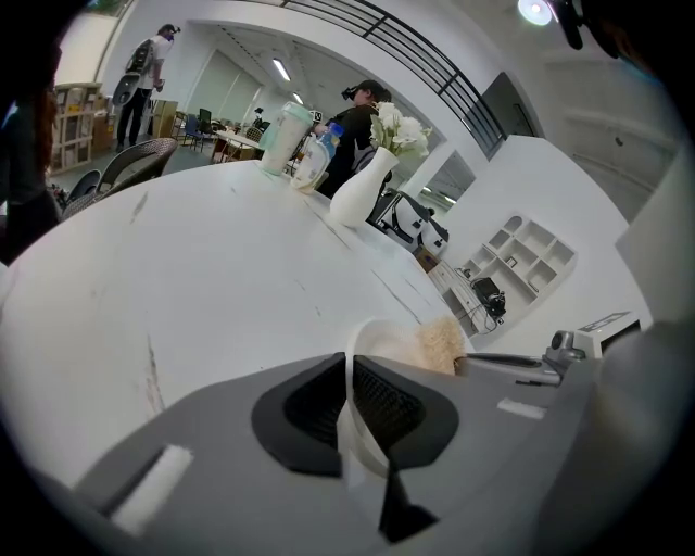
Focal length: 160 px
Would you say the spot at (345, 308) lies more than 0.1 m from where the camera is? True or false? True
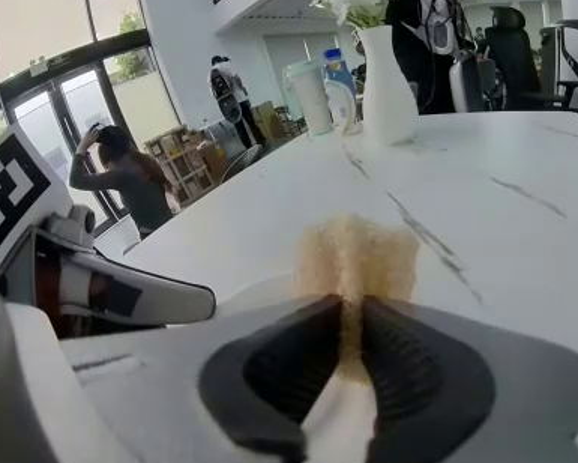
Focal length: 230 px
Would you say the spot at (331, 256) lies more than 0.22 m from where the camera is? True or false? False
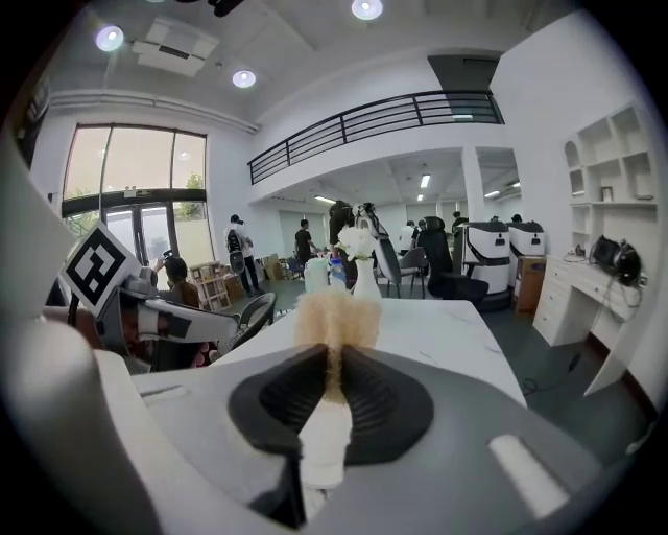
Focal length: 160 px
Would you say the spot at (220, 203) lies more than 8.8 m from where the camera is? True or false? False
